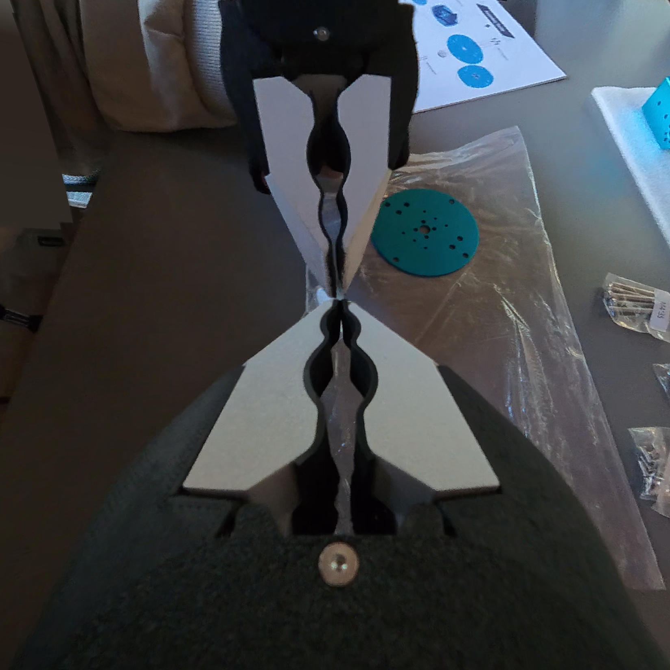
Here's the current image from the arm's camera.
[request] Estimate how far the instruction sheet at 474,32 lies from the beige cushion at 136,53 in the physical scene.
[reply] 33.0 cm.
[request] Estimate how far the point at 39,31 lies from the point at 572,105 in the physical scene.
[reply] 45.2 cm.
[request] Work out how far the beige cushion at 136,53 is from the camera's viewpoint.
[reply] 25.9 cm.
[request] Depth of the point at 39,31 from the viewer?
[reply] 26.4 cm.
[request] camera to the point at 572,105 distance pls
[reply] 30.1 cm.
